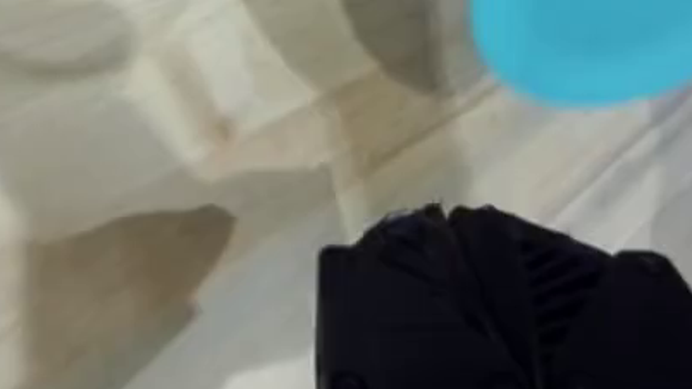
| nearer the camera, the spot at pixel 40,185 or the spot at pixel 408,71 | the spot at pixel 40,185 |
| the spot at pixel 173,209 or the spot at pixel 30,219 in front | the spot at pixel 30,219 |
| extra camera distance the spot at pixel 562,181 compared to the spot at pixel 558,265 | 226 mm |
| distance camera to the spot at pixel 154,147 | 233 mm |
